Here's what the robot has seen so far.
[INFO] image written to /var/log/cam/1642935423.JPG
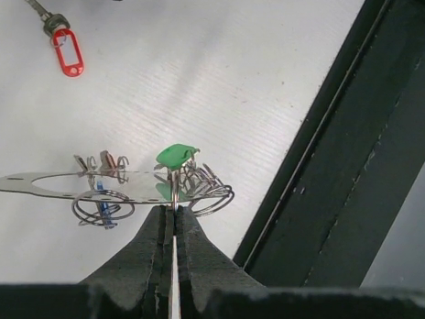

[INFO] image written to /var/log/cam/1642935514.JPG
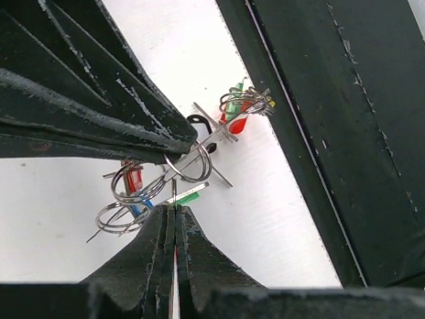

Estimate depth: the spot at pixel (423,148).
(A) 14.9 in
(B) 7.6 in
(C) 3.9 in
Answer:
(A)
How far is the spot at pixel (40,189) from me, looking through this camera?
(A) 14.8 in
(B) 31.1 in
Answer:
(A)
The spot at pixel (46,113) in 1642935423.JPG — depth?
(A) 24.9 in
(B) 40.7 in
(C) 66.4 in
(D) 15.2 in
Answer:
(D)
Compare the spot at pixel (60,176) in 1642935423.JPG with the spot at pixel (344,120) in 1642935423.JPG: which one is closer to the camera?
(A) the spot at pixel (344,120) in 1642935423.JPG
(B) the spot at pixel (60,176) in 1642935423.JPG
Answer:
(B)
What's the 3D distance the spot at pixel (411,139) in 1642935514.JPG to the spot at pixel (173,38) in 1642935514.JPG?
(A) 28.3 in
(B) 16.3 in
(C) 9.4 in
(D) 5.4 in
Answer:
(C)
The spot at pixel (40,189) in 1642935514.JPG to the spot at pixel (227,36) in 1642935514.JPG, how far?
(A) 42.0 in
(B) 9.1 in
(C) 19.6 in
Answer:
(B)
